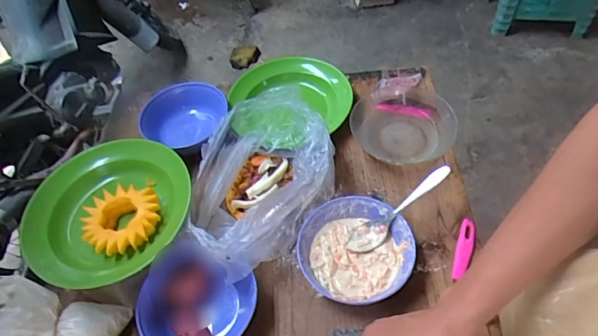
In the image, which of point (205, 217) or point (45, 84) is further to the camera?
point (45, 84)

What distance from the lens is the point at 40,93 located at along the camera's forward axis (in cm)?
184.9

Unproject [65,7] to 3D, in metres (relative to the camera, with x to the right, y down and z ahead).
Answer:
(-1.083, -0.748, 1.997)

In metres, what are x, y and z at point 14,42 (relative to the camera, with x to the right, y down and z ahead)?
(-1.397, -0.616, 2.111)

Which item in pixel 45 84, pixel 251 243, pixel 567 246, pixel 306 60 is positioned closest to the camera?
pixel 567 246

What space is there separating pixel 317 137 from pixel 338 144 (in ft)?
0.375

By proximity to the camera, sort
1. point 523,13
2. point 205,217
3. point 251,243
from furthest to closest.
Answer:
point 523,13 > point 205,217 > point 251,243

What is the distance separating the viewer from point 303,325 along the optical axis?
0.554 metres

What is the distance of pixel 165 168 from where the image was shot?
1.996ft

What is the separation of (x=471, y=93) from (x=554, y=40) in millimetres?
704

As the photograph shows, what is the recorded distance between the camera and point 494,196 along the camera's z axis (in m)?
1.670

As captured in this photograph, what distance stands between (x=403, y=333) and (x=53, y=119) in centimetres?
185.1

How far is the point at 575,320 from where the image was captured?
36.8 centimetres

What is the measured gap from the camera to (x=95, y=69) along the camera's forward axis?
2.218 metres

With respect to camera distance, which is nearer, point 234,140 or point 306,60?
point 234,140

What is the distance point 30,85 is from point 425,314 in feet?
6.331

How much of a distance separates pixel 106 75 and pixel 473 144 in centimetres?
186.1

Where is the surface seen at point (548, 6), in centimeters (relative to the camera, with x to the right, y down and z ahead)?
(128.7, -83.3, 221.7)

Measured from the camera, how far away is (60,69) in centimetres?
206.9

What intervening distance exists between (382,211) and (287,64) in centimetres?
38.2

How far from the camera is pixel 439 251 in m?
0.594

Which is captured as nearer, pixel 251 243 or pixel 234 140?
pixel 251 243

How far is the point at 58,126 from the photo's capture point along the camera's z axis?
6.056 feet
